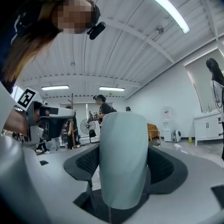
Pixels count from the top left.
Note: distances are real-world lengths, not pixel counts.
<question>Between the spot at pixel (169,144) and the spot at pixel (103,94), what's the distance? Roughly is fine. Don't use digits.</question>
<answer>four hundred forty-eight centimetres</answer>
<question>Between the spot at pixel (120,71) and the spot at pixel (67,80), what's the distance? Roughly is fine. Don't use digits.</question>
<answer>two hundred twenty-one centimetres</answer>
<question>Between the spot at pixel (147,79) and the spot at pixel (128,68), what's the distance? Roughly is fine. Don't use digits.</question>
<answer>one hundred thirty centimetres</answer>
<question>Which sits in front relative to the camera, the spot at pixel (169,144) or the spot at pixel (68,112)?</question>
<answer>the spot at pixel (68,112)</answer>
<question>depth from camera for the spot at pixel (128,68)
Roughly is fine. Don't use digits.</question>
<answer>two hundred twenty-eight centimetres</answer>
